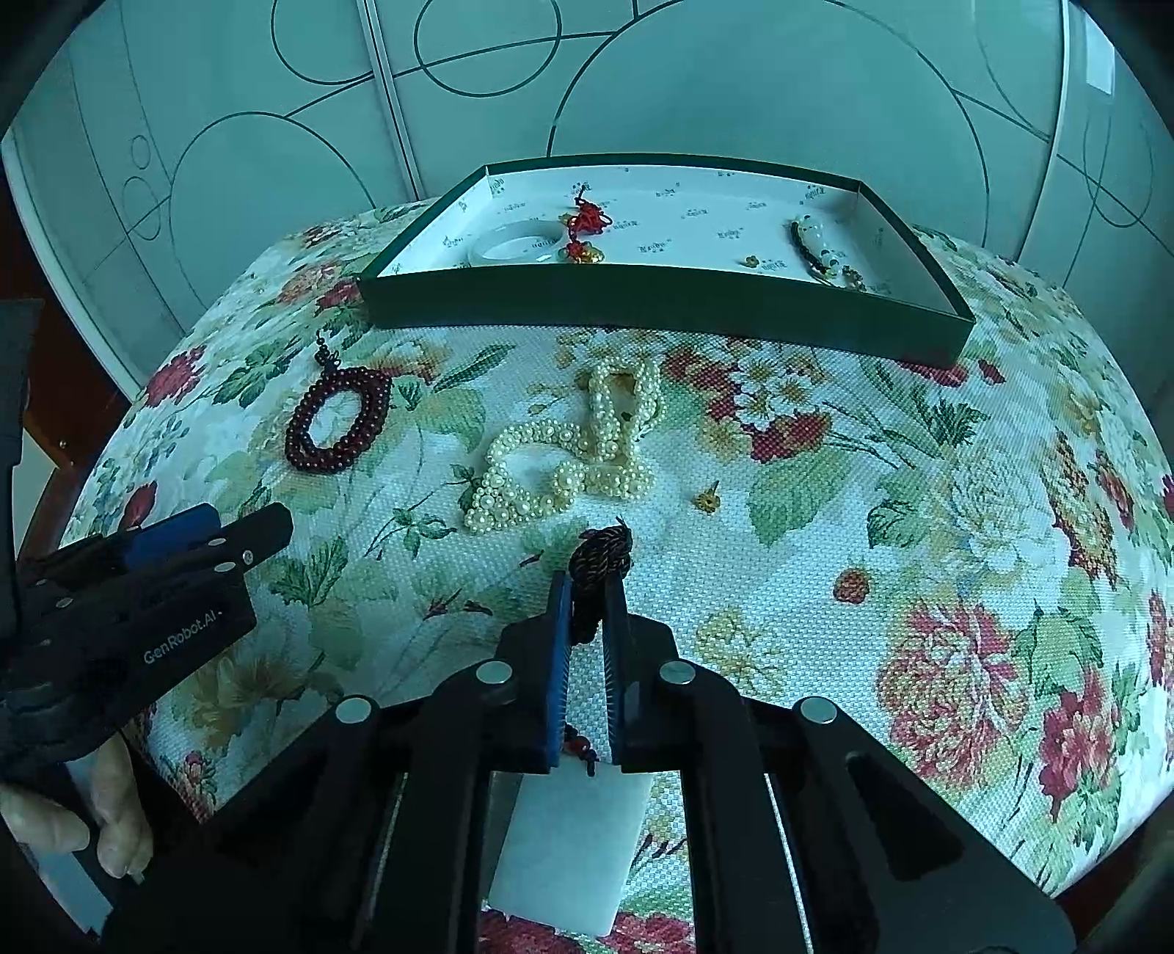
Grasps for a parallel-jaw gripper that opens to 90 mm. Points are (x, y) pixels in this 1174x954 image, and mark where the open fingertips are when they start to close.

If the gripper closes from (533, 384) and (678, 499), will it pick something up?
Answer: No

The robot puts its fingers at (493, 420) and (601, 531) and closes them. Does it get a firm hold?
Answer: Yes

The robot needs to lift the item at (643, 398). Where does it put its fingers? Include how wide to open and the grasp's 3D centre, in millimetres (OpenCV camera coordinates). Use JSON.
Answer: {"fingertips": [[463, 459], [681, 437]], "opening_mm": 85, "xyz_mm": [-7, -9, 171]}

